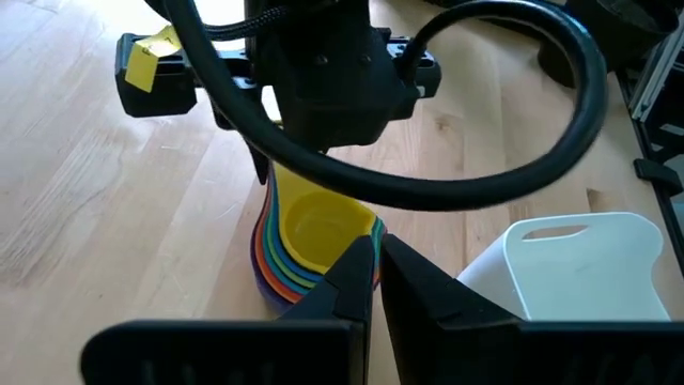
> Is pixel 577,240 nearer the camera than pixel 613,94, or is it the reverse? Tell me briefly.
Pixel 577,240.
> pixel 145,214 further from lens than pixel 64,46
no
> Depth estimate for pixel 470,306, please. Answer in inches. Tell me briefly.
2.5 in or so.
> what depth is pixel 574,312 at
Answer in inches. Tell me briefly.
About 11.5 in.
> Find the depth of pixel 80,217. Answer in inches. Tell me briefly.
Estimated at 9.7 in.
> How far do you reckon pixel 64,46 is from pixel 470,306 in inches? Tell me briefly.
My estimate is 16.2 in.
